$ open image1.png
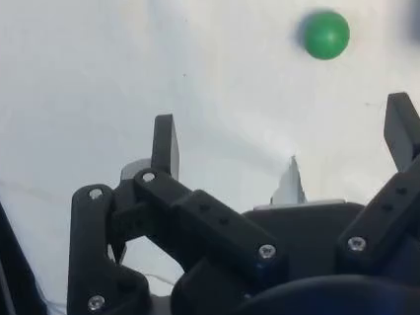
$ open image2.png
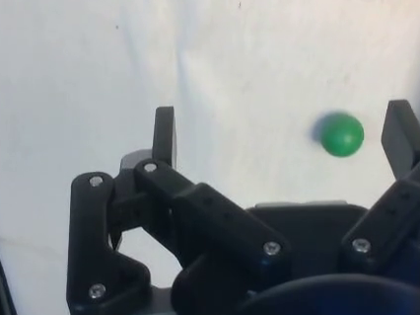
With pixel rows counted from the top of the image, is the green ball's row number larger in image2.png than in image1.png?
Yes
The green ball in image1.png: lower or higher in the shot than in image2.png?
Higher
